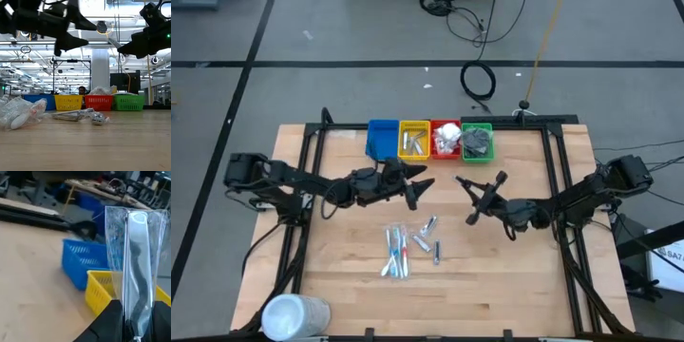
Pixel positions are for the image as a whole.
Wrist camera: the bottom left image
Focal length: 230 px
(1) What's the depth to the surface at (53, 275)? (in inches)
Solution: Around 17.5 inches.
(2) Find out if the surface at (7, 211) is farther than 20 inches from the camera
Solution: Yes.
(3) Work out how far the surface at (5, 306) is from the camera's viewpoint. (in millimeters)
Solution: Around 324 millimeters.
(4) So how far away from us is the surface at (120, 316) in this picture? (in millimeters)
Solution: Around 85 millimeters.
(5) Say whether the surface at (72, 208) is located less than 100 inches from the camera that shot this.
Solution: No.
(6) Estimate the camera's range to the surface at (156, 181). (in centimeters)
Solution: Around 512.3 centimeters.
